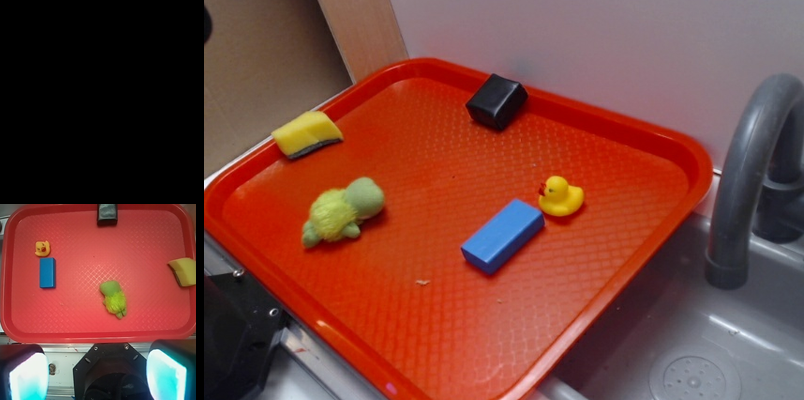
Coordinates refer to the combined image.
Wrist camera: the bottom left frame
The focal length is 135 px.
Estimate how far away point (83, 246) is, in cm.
28.1
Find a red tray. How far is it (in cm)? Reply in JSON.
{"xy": [149, 322], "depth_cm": 27.0}
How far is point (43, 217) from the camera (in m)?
0.288
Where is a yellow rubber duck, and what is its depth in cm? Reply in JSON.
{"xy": [42, 248], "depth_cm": 27.0}
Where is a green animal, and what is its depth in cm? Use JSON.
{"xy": [113, 298], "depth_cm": 25.3}
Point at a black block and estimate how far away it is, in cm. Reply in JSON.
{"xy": [107, 214], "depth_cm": 26.5}
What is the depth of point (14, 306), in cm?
28.1
